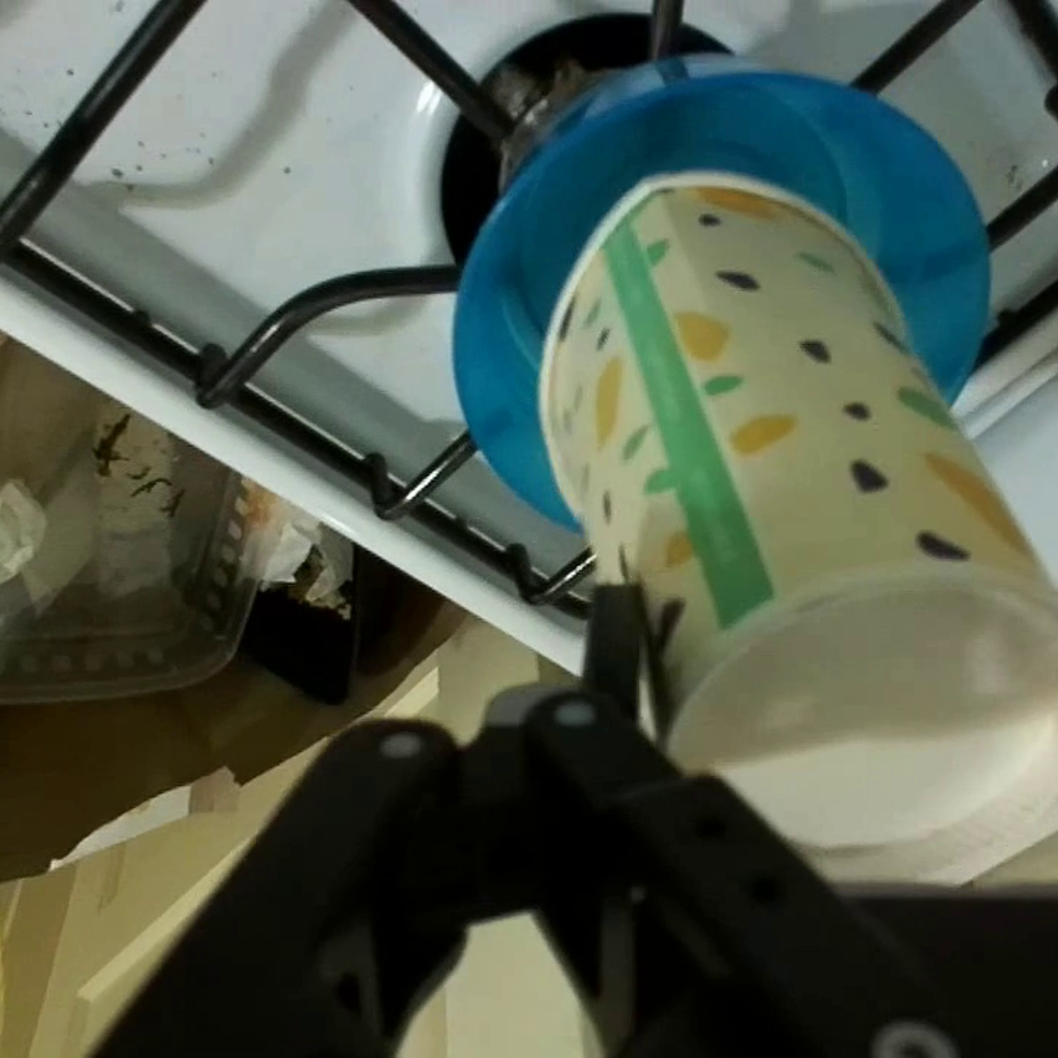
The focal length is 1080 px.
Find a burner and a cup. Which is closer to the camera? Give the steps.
Burner: at (589, 46), depth ≈ 28.6 cm
Cup: at (772, 479), depth ≈ 15.4 cm
Depths: 15.4 < 28.6
Answer: cup
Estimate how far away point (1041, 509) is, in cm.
33.9
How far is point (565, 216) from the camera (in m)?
0.224
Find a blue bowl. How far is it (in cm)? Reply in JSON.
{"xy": [700, 112], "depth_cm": 21.3}
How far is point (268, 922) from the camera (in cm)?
8.9
